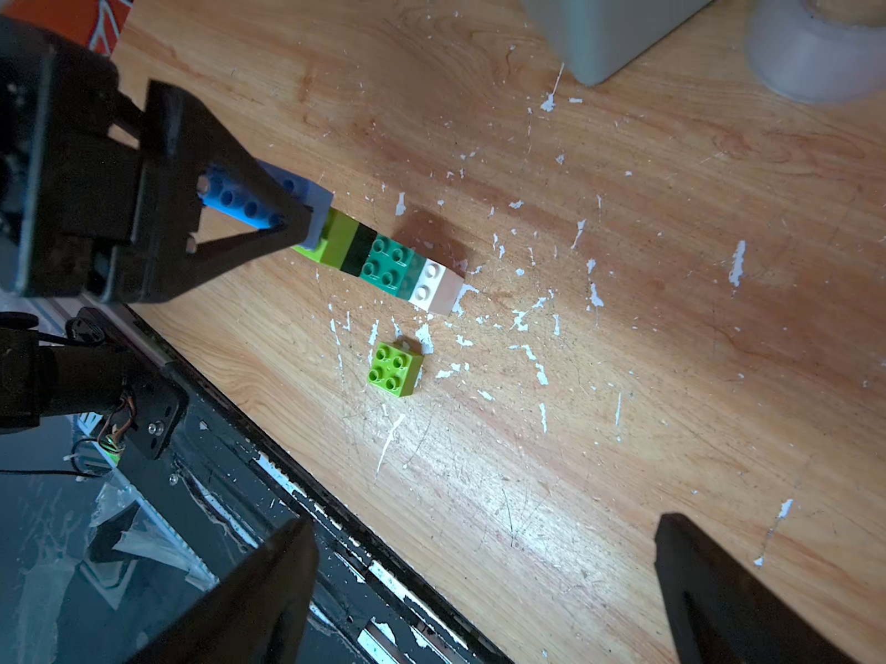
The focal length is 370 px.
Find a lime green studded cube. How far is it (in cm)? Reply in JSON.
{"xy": [394, 367], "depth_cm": 28.3}
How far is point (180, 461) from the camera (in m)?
0.370
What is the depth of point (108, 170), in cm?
12.1
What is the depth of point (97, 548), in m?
0.393
